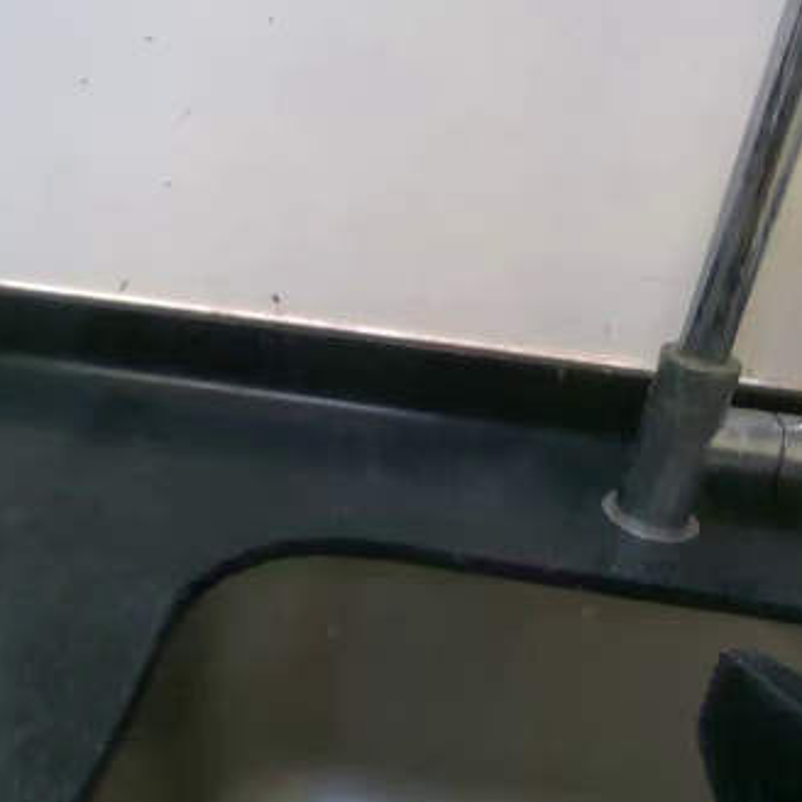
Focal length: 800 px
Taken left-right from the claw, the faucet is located 17.4 centimetres to the right.
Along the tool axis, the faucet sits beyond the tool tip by 25.8 centimetres.
